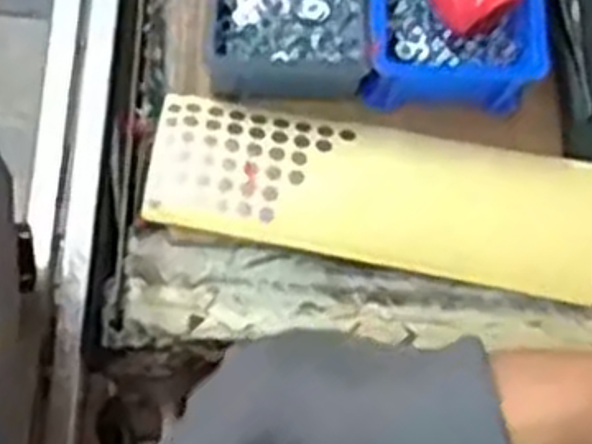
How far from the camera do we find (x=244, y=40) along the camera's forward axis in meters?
0.65

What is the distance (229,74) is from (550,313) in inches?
8.87

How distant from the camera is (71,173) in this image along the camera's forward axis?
0.68 m

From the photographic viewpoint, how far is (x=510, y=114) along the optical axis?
685 millimetres

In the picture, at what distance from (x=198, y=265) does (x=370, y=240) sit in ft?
0.33

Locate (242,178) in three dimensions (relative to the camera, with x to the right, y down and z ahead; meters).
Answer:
(-0.030, -0.025, 0.647)

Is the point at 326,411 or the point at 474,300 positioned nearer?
the point at 326,411

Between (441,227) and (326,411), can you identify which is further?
(441,227)

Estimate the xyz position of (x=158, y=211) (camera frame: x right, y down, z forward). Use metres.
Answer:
(-0.078, -0.006, 0.642)

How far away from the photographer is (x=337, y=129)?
671mm

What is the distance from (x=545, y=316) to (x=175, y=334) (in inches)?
8.18

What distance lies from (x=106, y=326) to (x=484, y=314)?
0.696 ft

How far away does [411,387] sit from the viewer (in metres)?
0.37

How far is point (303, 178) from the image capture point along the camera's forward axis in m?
0.65

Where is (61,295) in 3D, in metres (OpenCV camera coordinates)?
(-0.136, 0.042, 0.654)

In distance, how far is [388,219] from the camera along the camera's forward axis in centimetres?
65.7

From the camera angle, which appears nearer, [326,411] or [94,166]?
[326,411]

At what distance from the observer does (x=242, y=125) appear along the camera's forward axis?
66.2 centimetres

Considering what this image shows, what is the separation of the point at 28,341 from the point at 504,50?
0.32 meters

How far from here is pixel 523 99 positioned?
687 mm

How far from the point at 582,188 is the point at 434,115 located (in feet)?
0.31
